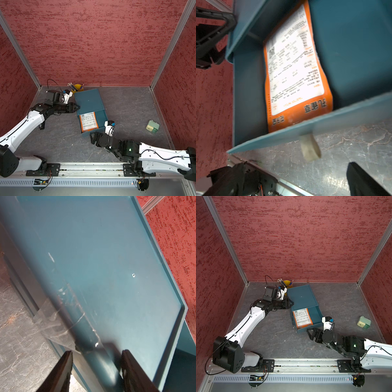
From the end effector fingertips to the orange seed bag at (297, 73) it is 4 in.
